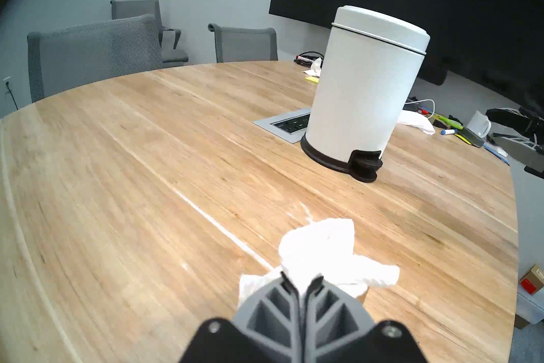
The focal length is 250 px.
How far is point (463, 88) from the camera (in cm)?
102.6
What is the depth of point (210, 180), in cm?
37.4
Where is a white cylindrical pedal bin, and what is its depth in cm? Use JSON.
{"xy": [374, 51], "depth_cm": 34.9}
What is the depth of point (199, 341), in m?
0.070
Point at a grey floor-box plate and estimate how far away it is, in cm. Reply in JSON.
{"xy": [288, 126], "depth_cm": 58.7}
